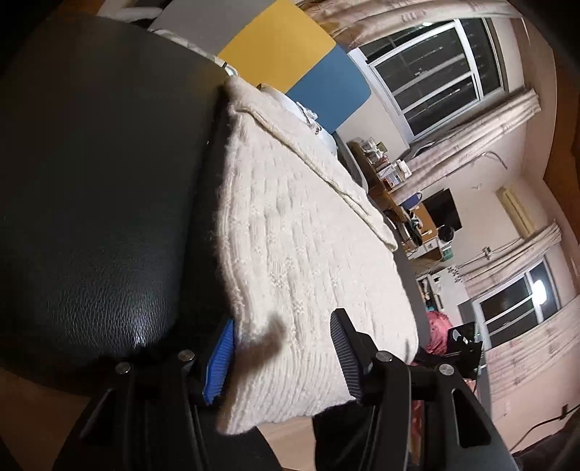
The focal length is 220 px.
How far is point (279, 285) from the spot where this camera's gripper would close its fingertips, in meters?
0.025

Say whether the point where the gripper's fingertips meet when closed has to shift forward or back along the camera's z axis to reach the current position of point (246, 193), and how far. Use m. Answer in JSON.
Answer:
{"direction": "forward", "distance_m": 0.040}

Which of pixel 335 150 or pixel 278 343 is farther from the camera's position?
pixel 335 150

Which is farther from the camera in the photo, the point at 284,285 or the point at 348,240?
the point at 348,240

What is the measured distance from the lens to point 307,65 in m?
0.763

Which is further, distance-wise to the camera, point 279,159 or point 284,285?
point 279,159

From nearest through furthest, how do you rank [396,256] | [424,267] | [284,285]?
1. [284,285]
2. [396,256]
3. [424,267]

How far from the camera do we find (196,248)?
133 mm

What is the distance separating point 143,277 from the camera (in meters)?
0.101

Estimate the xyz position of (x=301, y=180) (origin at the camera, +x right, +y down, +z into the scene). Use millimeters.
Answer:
(21, -93, 276)

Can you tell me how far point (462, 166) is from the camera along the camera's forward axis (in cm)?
151.8

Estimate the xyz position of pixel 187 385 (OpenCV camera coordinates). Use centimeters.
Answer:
(-3.4, 4.6, 6.3)

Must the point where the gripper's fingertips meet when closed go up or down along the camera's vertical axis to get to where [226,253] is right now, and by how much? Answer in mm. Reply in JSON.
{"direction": "up", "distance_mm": 35}

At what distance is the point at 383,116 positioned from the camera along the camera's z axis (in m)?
1.312

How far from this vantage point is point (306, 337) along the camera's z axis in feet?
0.473

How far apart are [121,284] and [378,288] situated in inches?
12.83

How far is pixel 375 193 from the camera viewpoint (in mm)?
1315

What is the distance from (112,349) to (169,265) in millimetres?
59

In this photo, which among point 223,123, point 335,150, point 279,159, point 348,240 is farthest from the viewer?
point 335,150

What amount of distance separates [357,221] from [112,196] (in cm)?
38.6

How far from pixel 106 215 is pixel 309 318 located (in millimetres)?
149

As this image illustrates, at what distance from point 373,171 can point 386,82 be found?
718 millimetres

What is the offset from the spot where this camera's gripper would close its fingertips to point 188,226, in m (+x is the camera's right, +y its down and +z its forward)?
(-0.065, -0.053, 0.009)

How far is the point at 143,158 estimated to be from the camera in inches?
5.04

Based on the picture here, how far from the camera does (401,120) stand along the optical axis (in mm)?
1384

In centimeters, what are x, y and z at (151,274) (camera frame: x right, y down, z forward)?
(-7.2, 1.2, 10.5)

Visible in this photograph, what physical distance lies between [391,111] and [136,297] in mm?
1864
